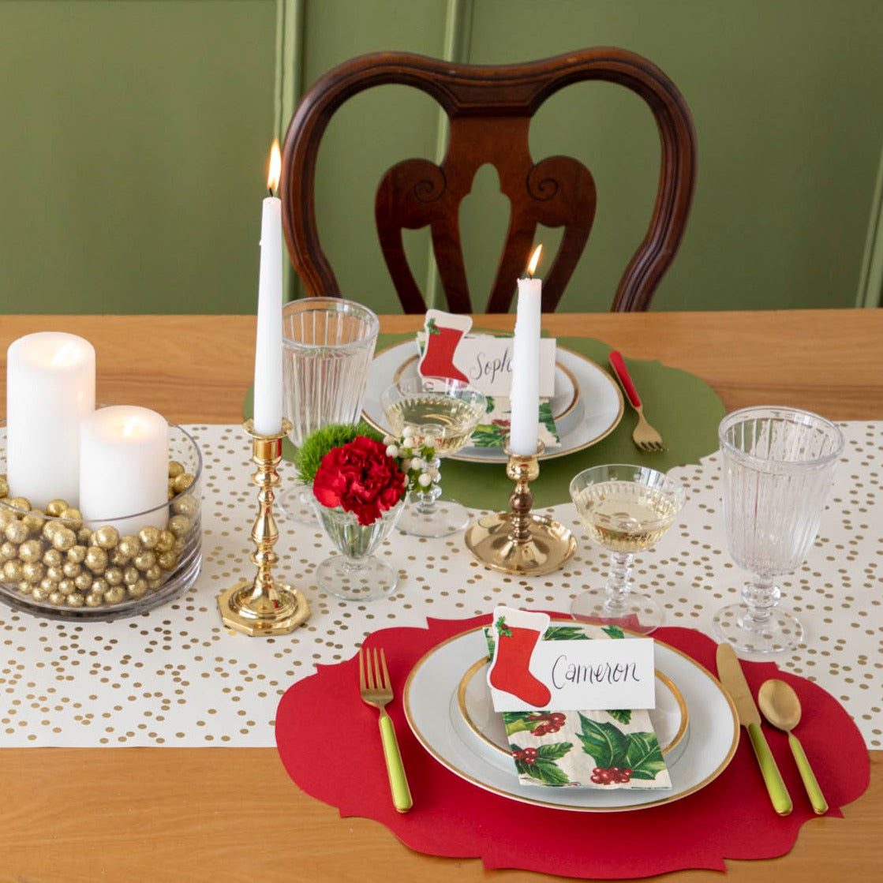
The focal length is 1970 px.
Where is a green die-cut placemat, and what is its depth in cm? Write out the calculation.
Pixel: (663, 409)
Edge pixels: (285, 458), (723, 409)
Apparent span = sqrt((723 - 285)^2 + (458 - 409)^2) = 441 px
Physical span: about 43.5 cm
Depth = focal length * physical span / apparent span = 1970 * 43.5 / 441 = 194.3 cm
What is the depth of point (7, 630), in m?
1.620
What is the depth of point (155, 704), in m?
1.556
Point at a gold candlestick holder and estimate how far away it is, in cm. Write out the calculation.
Pixel: (264, 589)
Edge pixels: (262, 635), (283, 420)
Apparent span = sqrt((283 - 262)^2 + (635 - 420)^2) = 216 px
Physical span: about 18.1 cm
Depth = focal length * physical span / apparent span = 1970 * 18.1 / 216 = 165.1 cm
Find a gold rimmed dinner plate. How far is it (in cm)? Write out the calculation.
Pixel: (501, 771)
Edge pixels: (405, 712), (734, 747)
Apparent span = sqrt((734 - 405)^2 + (747 - 712)^2) = 331 px
Physical span: about 25.4 cm
Depth = focal length * physical span / apparent span = 1970 * 25.4 / 331 = 151.2 cm
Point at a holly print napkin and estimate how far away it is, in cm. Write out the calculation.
Pixel: (585, 738)
Edge pixels: (486, 632), (669, 787)
Apparent span = sqrt((669 - 486)^2 + (787 - 632)^2) = 240 px
Physical span: about 18.1 cm
Depth = focal length * physical span / apparent span = 1970 * 18.1 / 240 = 148.6 cm
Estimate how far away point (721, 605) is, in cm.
171.4
